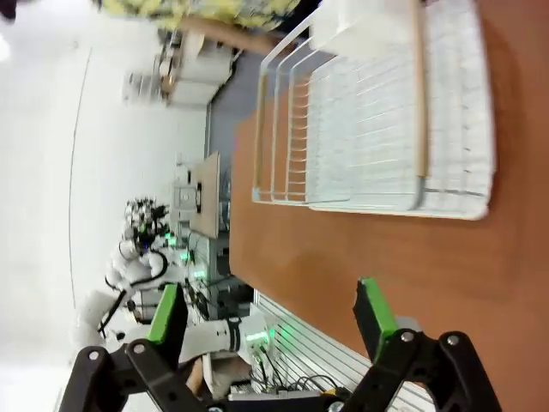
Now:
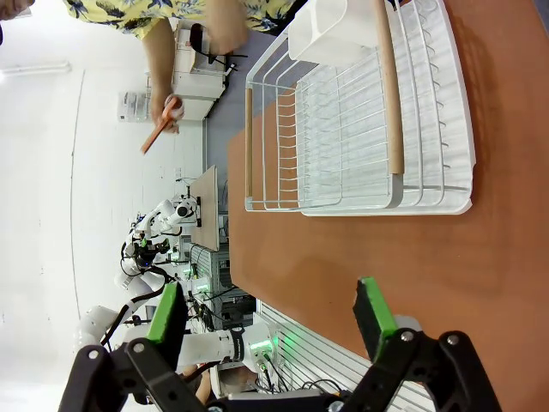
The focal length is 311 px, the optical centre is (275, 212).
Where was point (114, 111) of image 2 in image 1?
[119, 91]
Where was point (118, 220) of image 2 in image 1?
[117, 201]
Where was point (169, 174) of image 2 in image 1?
[170, 158]
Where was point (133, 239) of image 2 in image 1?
[132, 222]
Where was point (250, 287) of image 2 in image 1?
[249, 279]
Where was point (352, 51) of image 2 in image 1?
[376, 46]
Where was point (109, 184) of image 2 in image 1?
[110, 165]
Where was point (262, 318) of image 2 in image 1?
[260, 310]
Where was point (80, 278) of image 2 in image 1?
[75, 258]
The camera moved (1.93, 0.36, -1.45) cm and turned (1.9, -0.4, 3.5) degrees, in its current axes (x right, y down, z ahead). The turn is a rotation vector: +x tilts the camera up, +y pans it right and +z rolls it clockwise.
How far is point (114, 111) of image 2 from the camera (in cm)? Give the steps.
Match in image 1: (119, 91)
Lens distortion: too large to triangulate
Estimated depth ≈ 371.0 cm
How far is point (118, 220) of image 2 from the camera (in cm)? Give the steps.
Match in image 1: (117, 201)
Lens distortion: too large to triangulate
Estimated depth ≈ 367.5 cm
